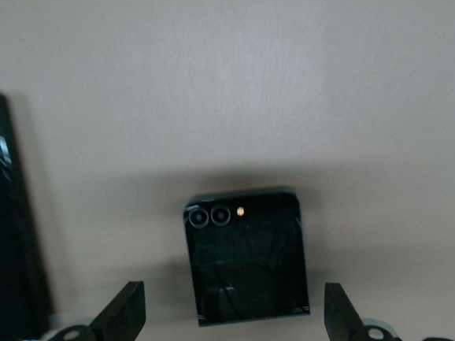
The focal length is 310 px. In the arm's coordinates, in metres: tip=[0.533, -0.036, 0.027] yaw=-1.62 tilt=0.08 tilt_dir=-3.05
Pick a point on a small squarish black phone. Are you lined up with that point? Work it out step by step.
Small squarish black phone: pixel (244, 257)
Spot straight below the gripper: (236, 273)
Error right in the picture ~ 0.006 m
Error up in the picture ~ 0.009 m
Picture right, in the arm's axes = (cos(yaw), sin(yaw)) = (cos(-1.62), sin(-1.62)) = (-0.049, -0.999)
Picture up, in the arm's axes = (-sin(yaw), cos(yaw)) = (0.999, -0.049)
Move = error right * picture right + error up * picture up = 0.006 * (-0.049, -0.999) + 0.009 * (0.999, -0.049) = (0.009, -0.006) m
New position = tip + move = (0.533, -0.036) + (0.009, -0.006) = (0.542, -0.042) m
Distance to move = sqrt(0.009**2 + (-0.006)**2) = 0.011 m
Lined up (within 0.02 m)? 0.011 < 0.02, so yes
